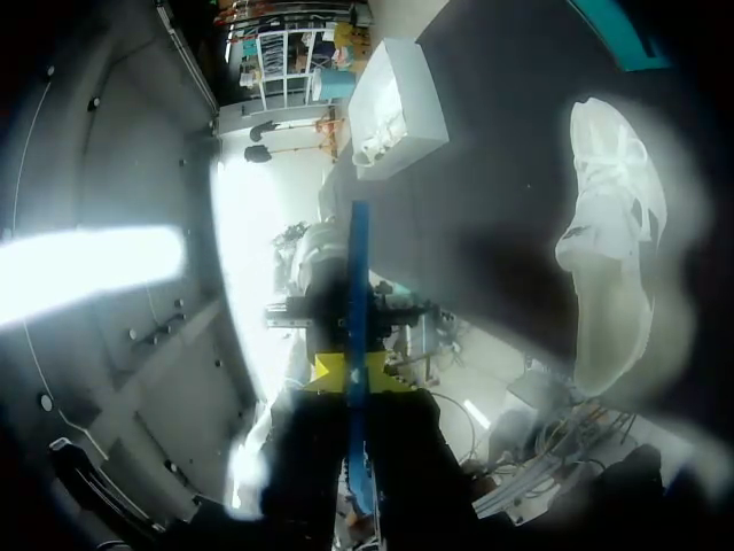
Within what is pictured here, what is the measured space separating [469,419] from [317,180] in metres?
4.521

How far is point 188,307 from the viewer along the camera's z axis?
340.9cm

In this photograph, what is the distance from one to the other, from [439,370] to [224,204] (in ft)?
14.812

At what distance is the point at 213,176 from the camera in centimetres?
388.7

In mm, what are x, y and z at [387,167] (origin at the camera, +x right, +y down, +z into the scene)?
(77, -305, 613)

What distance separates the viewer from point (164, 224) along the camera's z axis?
2.929 meters

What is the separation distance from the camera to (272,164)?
4155 mm

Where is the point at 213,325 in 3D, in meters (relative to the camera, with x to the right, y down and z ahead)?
(-2.897, 0.938, 4.169)

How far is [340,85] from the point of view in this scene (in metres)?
2.711

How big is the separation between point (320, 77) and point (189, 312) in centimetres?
420.5

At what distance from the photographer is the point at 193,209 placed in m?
3.826

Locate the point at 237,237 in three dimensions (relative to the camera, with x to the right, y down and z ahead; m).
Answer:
(-2.297, -0.787, 4.166)

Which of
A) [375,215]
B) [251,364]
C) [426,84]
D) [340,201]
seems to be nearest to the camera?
[426,84]

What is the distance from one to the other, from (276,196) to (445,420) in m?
4.455

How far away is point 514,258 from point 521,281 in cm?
3.9

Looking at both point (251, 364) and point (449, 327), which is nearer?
point (449, 327)

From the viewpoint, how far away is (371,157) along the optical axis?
0.612m

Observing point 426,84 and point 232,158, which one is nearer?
point 426,84

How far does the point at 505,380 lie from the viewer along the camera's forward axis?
1264mm

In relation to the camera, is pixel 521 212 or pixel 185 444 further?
pixel 185 444

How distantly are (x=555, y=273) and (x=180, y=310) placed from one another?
168.81 inches

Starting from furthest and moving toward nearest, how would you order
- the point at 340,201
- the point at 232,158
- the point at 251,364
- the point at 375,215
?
the point at 251,364
the point at 232,158
the point at 340,201
the point at 375,215

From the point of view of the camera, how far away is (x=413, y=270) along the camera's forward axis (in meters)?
0.717
